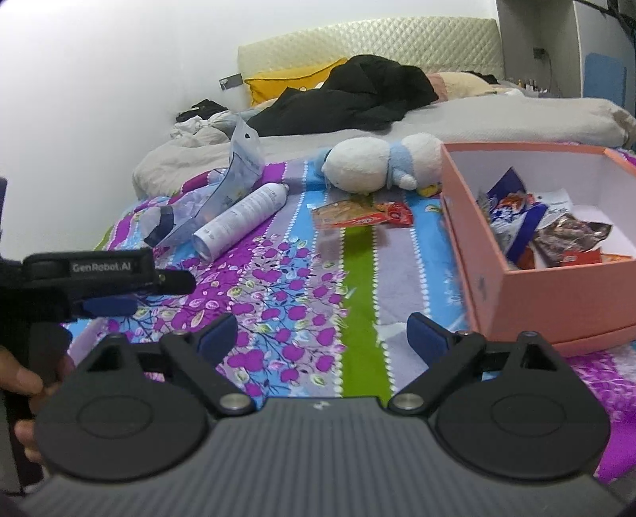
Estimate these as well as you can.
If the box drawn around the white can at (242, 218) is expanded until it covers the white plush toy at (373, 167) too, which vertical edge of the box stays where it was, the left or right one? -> left
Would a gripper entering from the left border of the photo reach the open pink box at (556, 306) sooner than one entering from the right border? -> no
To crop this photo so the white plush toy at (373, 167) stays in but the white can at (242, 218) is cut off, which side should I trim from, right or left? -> left
